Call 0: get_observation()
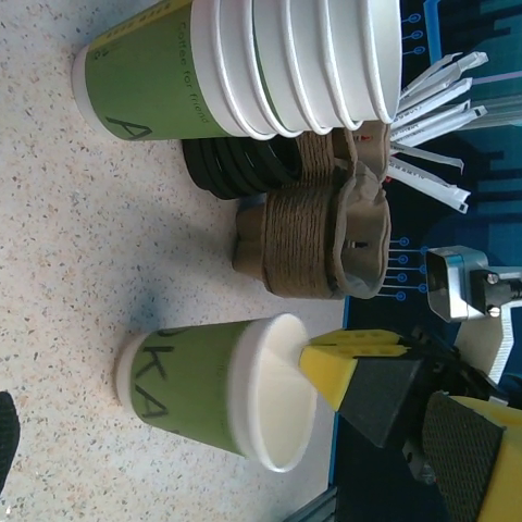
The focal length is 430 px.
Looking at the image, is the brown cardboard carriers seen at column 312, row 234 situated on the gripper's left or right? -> right
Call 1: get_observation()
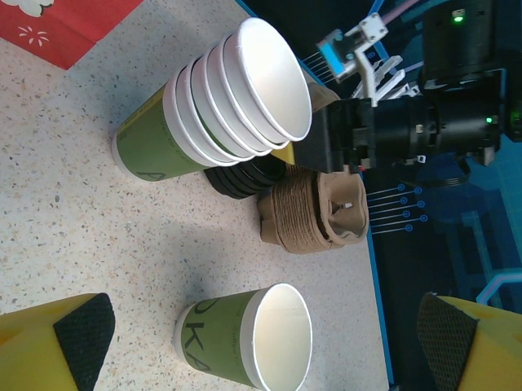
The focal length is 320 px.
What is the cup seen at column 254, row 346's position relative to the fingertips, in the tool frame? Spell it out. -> one centimetre left, thirteen centimetres down and nine centimetres forward
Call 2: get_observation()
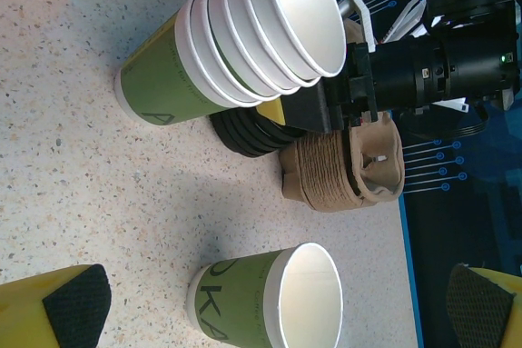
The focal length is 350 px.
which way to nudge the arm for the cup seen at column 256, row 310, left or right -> left
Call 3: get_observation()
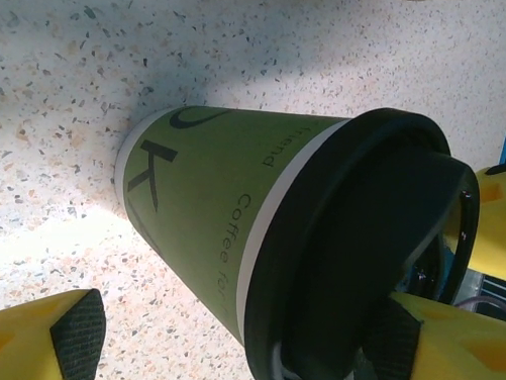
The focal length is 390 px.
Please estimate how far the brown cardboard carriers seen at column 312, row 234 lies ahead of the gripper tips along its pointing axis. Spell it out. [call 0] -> twenty-six centimetres
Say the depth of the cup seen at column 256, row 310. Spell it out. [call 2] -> twenty-four centimetres
